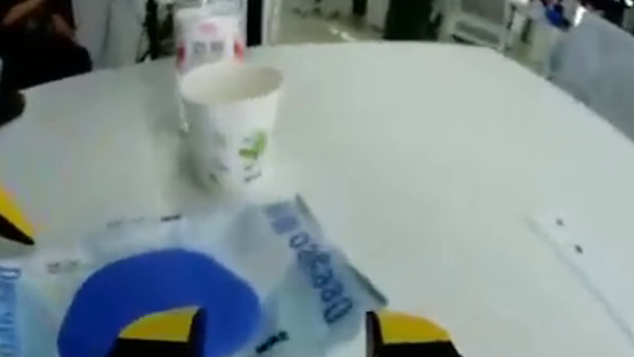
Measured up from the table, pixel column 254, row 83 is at 2.7 inches.
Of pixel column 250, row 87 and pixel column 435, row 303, pixel column 435, row 303 is lower.
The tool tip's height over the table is 1.8 inches.
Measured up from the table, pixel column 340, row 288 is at 0.8 inches.
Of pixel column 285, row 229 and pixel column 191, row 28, pixel column 191, row 28 is higher.
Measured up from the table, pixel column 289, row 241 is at 0.6 inches.
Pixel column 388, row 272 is 0.0 inches above the table.
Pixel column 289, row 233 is 0.6 inches above the table.
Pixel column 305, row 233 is 0.7 inches above the table.
